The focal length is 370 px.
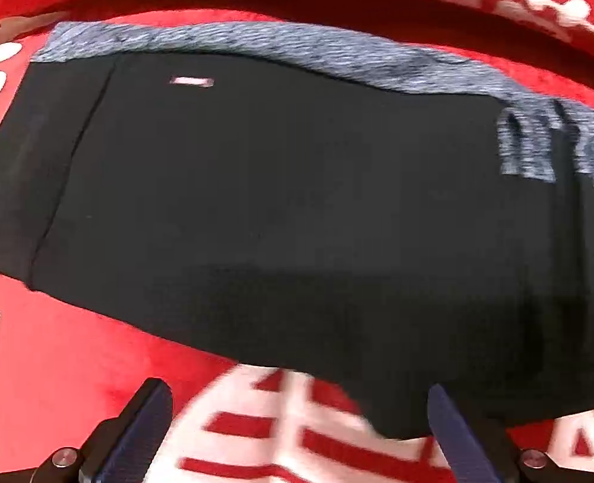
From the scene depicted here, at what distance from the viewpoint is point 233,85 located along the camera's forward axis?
0.20 meters

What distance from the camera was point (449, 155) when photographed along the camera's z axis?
167 mm

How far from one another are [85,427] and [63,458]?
141 mm

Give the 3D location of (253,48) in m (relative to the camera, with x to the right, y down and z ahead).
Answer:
(-0.025, -0.118, 0.199)

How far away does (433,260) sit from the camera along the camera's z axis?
151 millimetres

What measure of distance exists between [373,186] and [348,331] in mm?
66

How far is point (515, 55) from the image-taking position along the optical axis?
22.3 cm

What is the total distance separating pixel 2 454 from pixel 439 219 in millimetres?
303

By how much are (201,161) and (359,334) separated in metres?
0.11

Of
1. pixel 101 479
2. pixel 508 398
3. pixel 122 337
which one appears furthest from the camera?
pixel 122 337

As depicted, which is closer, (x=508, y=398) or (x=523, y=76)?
(x=508, y=398)

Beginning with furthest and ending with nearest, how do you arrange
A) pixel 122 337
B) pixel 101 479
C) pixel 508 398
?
pixel 122 337 > pixel 508 398 > pixel 101 479

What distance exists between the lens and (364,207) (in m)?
0.16

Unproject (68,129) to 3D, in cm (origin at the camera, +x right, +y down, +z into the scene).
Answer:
(-14.7, -7.7, 19.7)

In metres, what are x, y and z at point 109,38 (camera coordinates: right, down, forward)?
(-0.134, -0.151, 0.211)

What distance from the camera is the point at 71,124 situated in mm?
198

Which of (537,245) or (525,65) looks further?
(525,65)

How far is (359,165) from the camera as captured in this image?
169mm

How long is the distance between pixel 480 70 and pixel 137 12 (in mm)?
272

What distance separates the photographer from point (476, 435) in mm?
73

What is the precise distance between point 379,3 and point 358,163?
0.15 metres

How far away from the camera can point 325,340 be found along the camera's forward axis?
0.15m
